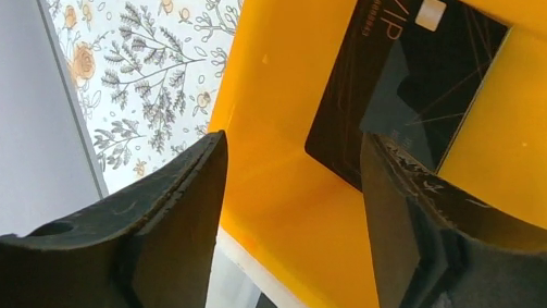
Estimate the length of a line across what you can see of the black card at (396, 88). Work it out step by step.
Physical size ≈ 5.7 cm
Edge pixels: (336, 59), (461, 120)
Apparent size = √((461 - 336)² + (120 - 59)²) = 139 px
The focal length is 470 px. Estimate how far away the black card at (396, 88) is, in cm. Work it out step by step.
Distance from the camera = focal length · physical size / apparent size = 470 · 5.7 / 139 = 19.3 cm
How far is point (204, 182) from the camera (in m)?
0.110
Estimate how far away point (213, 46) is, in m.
0.278
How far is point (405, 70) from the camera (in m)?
0.192
